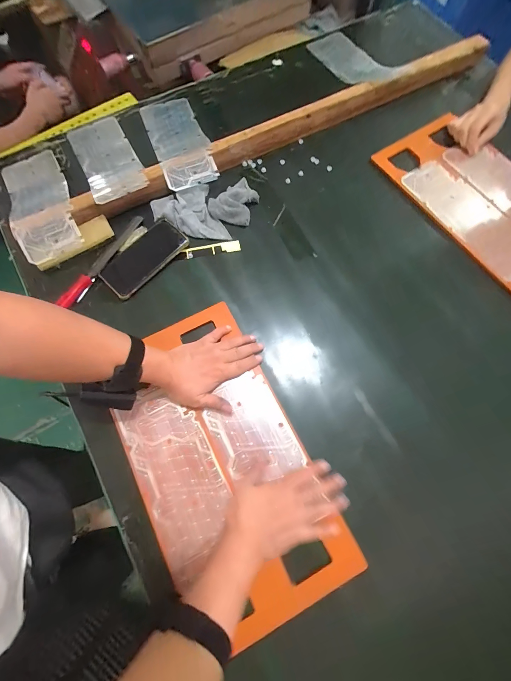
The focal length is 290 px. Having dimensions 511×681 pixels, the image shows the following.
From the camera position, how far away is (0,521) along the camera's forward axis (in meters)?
0.324

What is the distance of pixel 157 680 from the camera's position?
25.3 centimetres

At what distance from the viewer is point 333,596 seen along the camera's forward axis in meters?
0.926

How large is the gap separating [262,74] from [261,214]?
0.399 m

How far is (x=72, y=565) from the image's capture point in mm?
693

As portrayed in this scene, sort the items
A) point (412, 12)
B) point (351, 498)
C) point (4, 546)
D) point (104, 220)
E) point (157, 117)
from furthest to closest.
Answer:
point (412, 12), point (157, 117), point (104, 220), point (351, 498), point (4, 546)

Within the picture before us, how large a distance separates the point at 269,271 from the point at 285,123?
331mm

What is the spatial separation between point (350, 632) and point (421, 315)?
3.136 feet

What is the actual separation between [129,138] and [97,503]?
118.4 centimetres

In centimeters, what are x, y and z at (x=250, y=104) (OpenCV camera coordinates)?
(-1.2, -56.9, 70.7)

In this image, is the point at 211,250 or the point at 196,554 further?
the point at 211,250

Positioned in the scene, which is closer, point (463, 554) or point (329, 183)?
point (329, 183)

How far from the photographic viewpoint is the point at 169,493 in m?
0.422

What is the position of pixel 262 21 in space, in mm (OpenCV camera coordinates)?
(19, -795, 731)

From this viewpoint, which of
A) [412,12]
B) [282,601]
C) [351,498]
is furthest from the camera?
[412,12]

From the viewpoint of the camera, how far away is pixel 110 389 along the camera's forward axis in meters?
0.392

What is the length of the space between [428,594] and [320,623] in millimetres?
329

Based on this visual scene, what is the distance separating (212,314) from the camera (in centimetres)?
50.6

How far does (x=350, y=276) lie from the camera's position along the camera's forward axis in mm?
531

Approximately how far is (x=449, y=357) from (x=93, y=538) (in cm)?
94.6

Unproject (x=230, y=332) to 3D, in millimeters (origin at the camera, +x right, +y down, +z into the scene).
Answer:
(-42, -14, 491)

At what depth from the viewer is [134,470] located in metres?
0.432

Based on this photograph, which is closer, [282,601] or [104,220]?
[282,601]
